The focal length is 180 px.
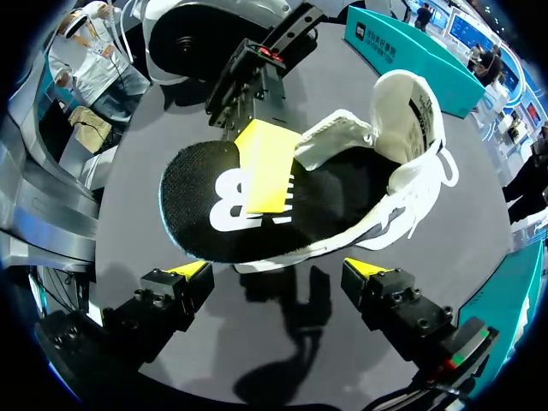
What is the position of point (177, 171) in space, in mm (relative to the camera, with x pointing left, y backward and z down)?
(40, -65, -10)

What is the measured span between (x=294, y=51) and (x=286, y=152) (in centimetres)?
7.3

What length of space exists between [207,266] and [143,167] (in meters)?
0.249

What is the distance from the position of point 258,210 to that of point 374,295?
2.66 inches

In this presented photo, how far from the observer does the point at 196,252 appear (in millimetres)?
66

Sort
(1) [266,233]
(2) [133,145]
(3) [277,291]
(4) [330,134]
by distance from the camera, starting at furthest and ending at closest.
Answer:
(2) [133,145]
(3) [277,291]
(4) [330,134]
(1) [266,233]

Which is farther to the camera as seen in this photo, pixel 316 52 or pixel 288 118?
pixel 316 52

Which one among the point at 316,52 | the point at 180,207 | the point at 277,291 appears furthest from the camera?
the point at 316,52

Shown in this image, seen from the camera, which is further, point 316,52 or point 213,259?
point 316,52

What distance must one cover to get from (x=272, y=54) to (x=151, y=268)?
266 mm

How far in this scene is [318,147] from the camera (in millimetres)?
147

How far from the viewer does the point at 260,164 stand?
2.99 inches

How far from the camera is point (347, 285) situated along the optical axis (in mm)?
100

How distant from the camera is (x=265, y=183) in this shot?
79mm

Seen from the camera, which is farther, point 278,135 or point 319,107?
point 319,107

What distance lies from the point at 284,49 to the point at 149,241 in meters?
0.262

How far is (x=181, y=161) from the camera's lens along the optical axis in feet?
0.217

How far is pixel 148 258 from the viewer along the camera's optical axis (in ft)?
0.624

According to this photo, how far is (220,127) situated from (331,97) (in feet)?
0.727

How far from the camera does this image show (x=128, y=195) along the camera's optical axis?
8.90 inches

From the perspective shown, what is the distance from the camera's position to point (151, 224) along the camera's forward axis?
8.17 inches

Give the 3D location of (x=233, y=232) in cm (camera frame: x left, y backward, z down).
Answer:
(2.0, -7.7, 1.5)

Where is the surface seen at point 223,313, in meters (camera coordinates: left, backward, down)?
(0.060, -0.167, 0.131)
